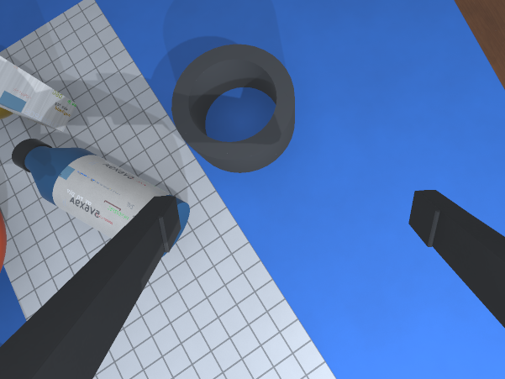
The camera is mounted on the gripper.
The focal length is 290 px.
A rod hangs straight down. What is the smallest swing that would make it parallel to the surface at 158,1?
About 90 degrees.

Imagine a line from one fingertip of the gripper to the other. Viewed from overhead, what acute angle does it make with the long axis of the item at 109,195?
About 28 degrees.

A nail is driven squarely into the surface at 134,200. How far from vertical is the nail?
About 25 degrees.

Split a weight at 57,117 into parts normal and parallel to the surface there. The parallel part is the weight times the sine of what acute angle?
About 90 degrees.

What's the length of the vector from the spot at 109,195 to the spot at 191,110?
About 9.6 centimeters.

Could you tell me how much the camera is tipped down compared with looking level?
About 77 degrees.

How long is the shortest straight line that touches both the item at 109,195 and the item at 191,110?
About 4.2 centimeters.

